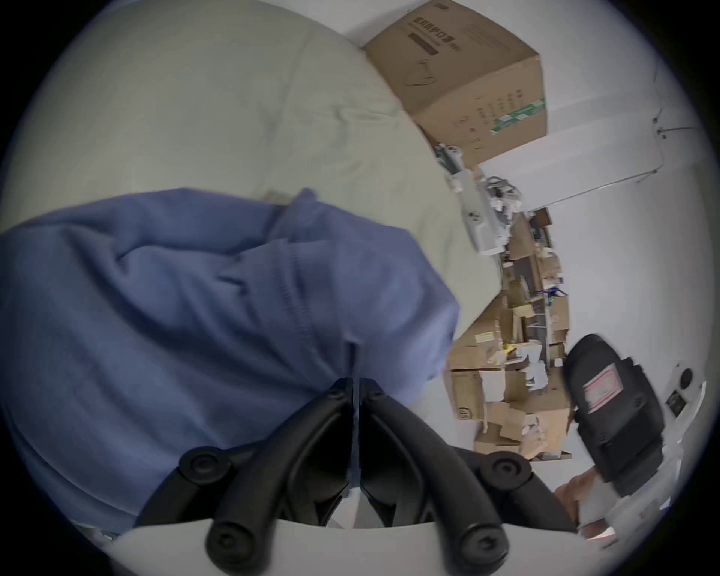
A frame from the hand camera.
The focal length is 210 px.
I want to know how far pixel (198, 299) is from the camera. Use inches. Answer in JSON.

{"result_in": 3.5}

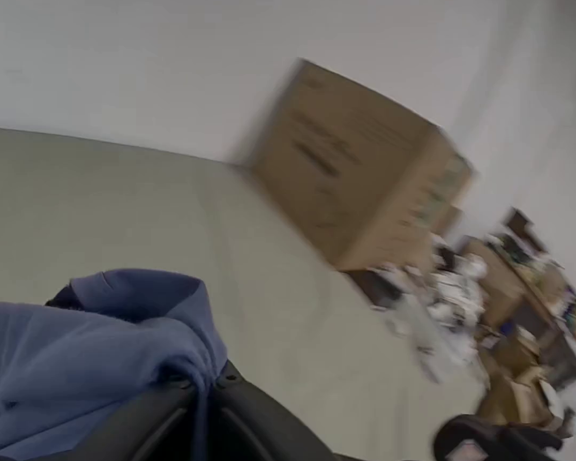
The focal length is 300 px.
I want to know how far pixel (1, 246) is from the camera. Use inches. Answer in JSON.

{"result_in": 13.4}

